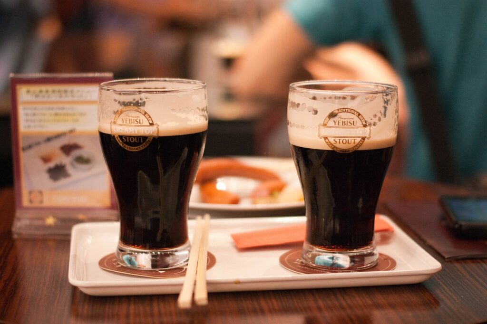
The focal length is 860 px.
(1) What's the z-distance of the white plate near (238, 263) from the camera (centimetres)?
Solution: The white plate near (238, 263) sits about 69.7 cm away.
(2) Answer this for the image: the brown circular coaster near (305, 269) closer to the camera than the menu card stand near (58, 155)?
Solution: yes
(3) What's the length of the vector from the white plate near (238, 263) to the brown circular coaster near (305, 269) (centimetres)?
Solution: I'd say 5.8 cm.
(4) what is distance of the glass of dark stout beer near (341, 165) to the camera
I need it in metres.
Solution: 0.666 m.
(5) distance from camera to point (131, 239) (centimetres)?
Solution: Close to 69.0 cm.
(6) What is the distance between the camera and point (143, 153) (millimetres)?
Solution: Its depth is about 664 mm.
